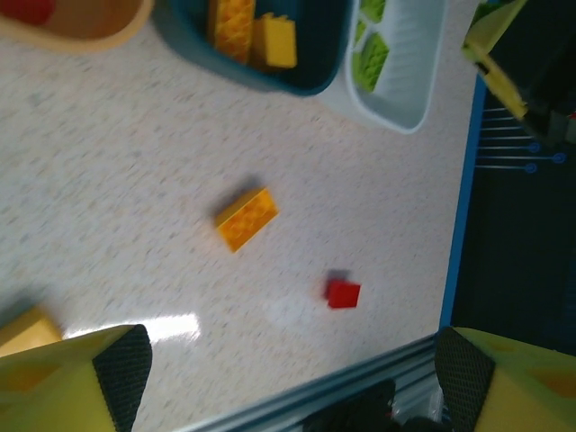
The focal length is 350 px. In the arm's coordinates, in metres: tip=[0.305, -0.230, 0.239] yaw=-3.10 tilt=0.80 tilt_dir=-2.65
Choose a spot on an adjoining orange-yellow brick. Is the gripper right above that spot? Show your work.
Adjoining orange-yellow brick: pixel (255, 209)
Going straight down, the gripper lands at: (89, 227)
Offset right in the picture ≈ 0.137 m
Offset up in the picture ≈ 0.003 m
Picture right, in the arm's axes = (cos(yaw), sin(yaw)) = (cos(-3.10), sin(-3.10)) = (-0.999, -0.042)
Picture up, in the arm's axes = (-sin(yaw), cos(yaw)) = (0.042, -0.999)
Move = offset right × picture right + offset up × picture up = 0.137 × (-0.999, -0.042) + 0.003 × (0.042, -0.999) = (-0.137, -0.009) m
Goal = tip + move = (0.305, -0.230) + (-0.137, -0.009) = (0.168, -0.239) m
Length of the move = √((-0.137)² + (-0.009)²) = 0.137 m
Lined up (within 0.02 m)? 0.137 ≥ 0.02, so no
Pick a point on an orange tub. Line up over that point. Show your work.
Orange tub: pixel (68, 26)
Going straight down, the gripper lands at: (89, 227)
Offset right in the picture ≈ -0.003 m
Offset up in the picture ≈ 0.138 m
Picture right, in the arm's axes = (cos(yaw), sin(yaw)) = (cos(-3.10), sin(-3.10)) = (-0.999, -0.042)
Picture up, in the arm's axes = (-sin(yaw), cos(yaw)) = (0.042, -0.999)
Move = offset right × picture right + offset up × picture up = -0.003 × (-0.999, -0.042) + 0.138 × (0.042, -0.999) = (0.009, -0.138) m
Goal = tip + move = (0.305, -0.230) + (0.009, -0.138) = (0.314, -0.368) m
Length of the move = √(0.009² + (-0.138)²) = 0.138 m
Lined up already (within 0.02 m)? 0.138 ≥ 0.02, so no
